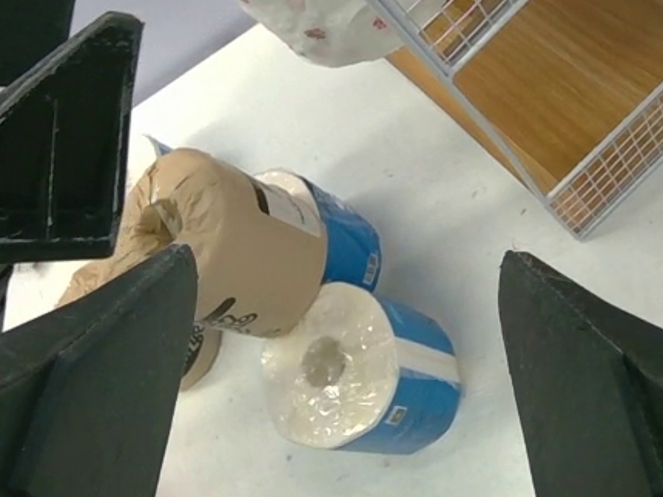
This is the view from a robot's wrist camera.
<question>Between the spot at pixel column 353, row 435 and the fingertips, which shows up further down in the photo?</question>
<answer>the spot at pixel column 353, row 435</answer>
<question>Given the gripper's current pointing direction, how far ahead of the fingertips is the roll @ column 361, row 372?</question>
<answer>3.9 inches</answer>
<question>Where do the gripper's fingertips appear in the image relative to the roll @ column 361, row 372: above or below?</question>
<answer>above</answer>
